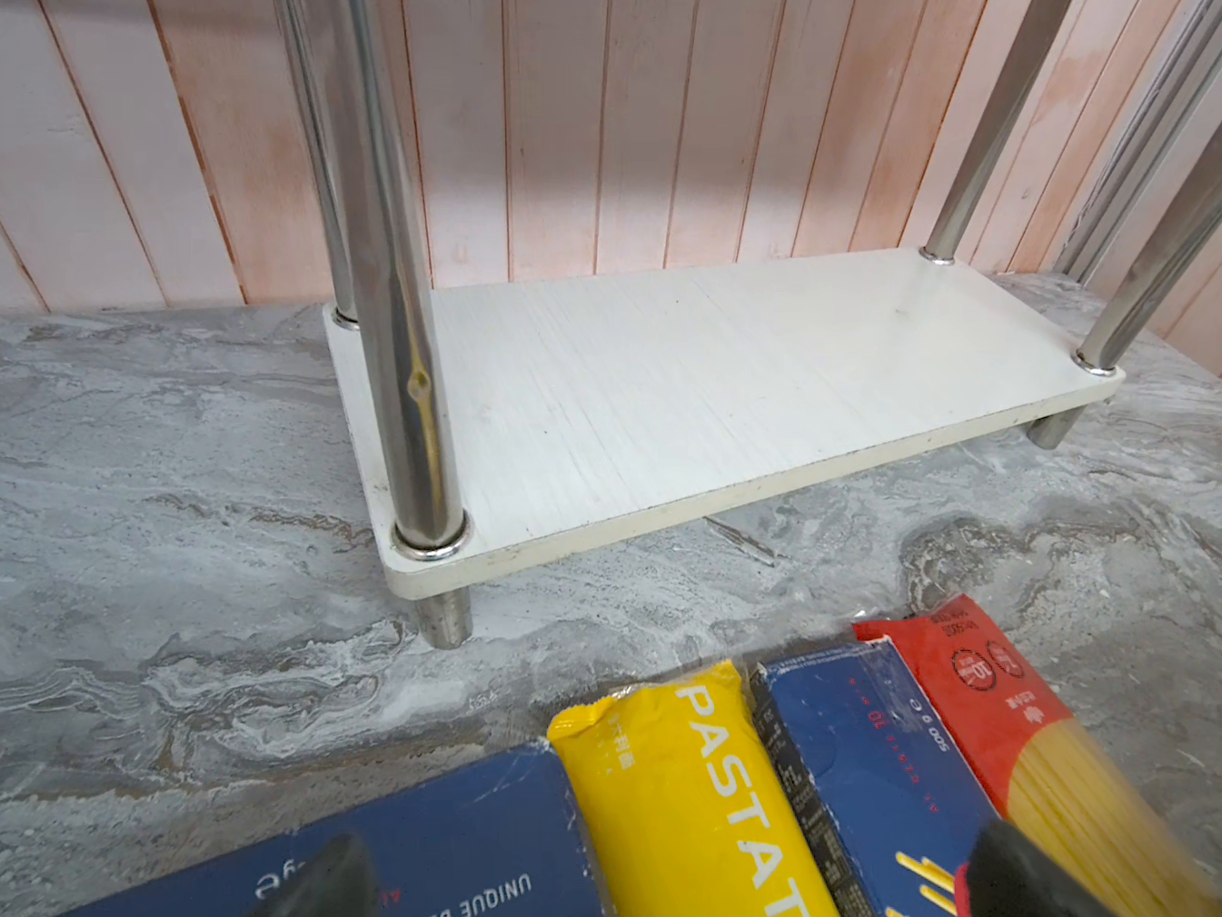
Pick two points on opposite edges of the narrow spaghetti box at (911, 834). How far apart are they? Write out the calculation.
Actual size ~ 7.0 cm
Edges: (824, 875), (987, 800)
Size in pixels = sqrt((987 - 824)**2 + (875 - 800)**2) = 179 px
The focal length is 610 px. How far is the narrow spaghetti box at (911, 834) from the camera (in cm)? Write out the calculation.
Depth = focal length * actual size / size in pixels = 610 * 7.0 / 179 = 23.9 cm
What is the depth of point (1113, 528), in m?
0.426
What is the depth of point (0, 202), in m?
0.385
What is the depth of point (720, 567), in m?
0.343
